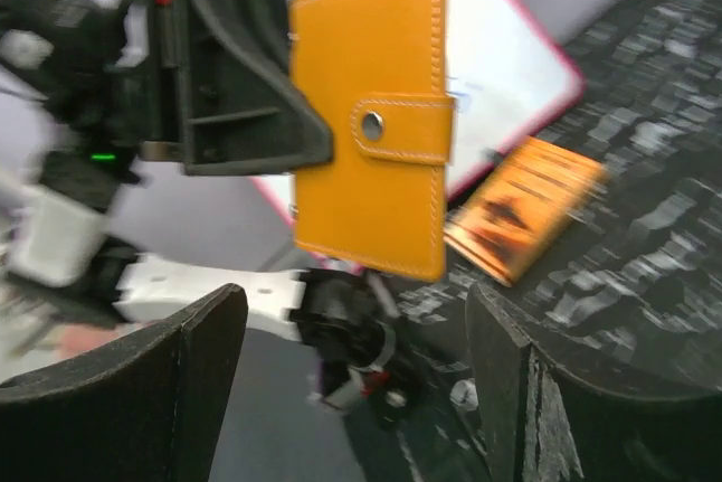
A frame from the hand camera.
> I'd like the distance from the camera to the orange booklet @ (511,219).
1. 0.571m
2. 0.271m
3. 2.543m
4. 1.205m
1
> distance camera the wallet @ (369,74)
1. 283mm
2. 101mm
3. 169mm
3
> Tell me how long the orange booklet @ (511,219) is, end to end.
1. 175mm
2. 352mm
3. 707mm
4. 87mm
1
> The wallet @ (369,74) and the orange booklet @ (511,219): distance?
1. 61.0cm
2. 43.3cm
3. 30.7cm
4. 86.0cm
2
